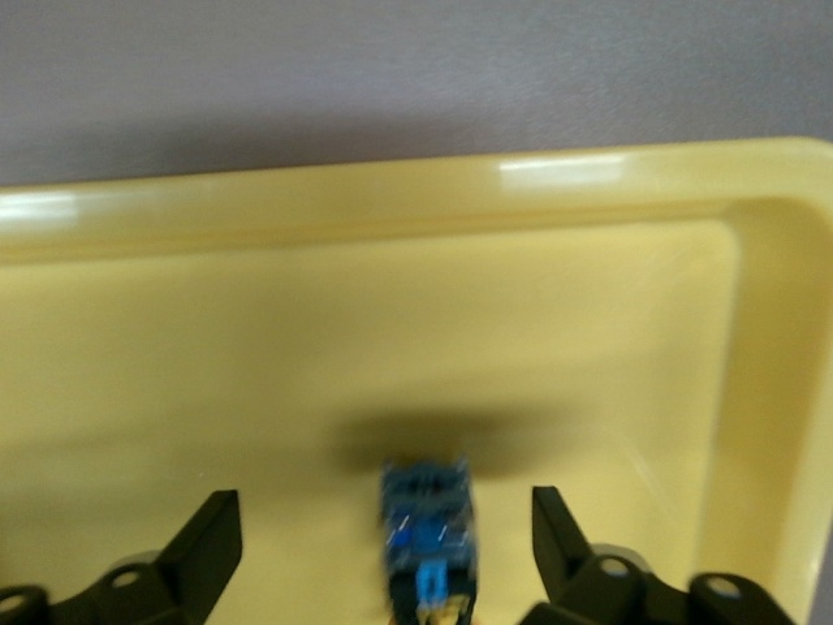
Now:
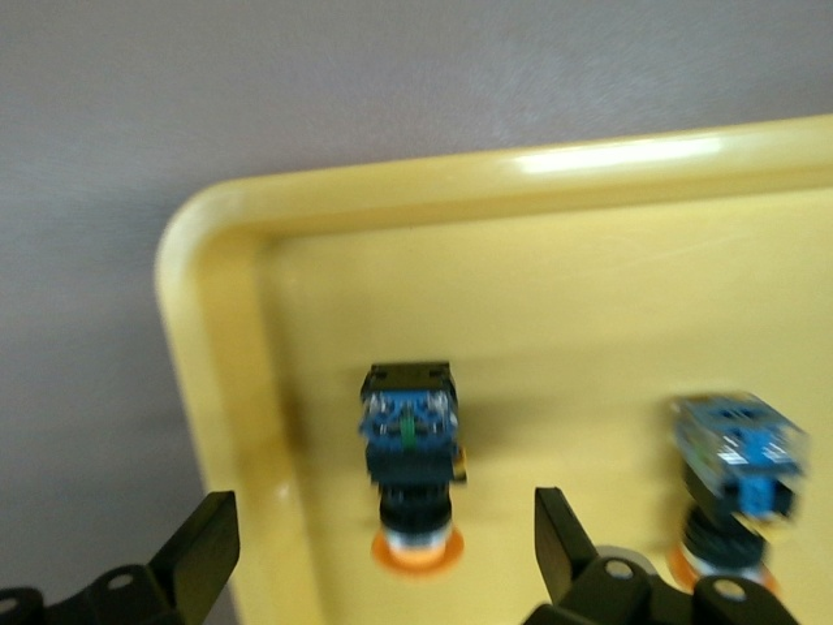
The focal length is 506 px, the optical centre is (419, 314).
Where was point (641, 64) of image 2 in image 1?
[288, 76]
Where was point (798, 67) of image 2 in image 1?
[471, 91]
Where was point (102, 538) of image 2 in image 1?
out of view
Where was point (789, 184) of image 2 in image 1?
[472, 227]
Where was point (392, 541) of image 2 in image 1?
out of view
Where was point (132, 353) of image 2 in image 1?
out of view
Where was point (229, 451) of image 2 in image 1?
out of view
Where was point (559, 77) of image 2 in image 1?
[190, 87]
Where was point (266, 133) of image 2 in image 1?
out of view
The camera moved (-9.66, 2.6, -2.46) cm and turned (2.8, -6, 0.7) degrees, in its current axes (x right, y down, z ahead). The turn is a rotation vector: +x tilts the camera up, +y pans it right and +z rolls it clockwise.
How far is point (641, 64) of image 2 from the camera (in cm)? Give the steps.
In image 1: (288, 76)
Lens distortion: small
With the camera's turn undone = (288, 76) rotated by (-2.8, 6, -0.7) degrees = (343, 111)
Shift in x = 343 - 641 = -298 px
Pixels from centre = 343 - 419 = -76 px
Depth = (focal length × move right - pixels from centre × move ahead) / shift = (506 × (-9.66) - (-76) × (-2.46)) / (-298) = (-4887.96 - 186.96) / (-298) = -5074.92 / (-298) = 17.0 cm
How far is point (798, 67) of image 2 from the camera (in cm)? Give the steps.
In image 1: (471, 91)
Lens distortion: small
With the camera's turn undone = (471, 91) rotated by (-2.8, 6, -0.7) degrees = (521, 116)
Shift in x = 521 - 798 = -277 px
Pixels from centre = 521 - 419 = 102 px
Depth = (focal length × move right - pixels from centre × move ahead) / shift = (506 × (-9.66) - 102 × (-2.46)) / (-277) = (-4887.96 - (-250.92)) / (-277) = -4637.04 / (-277) = 16.7 cm
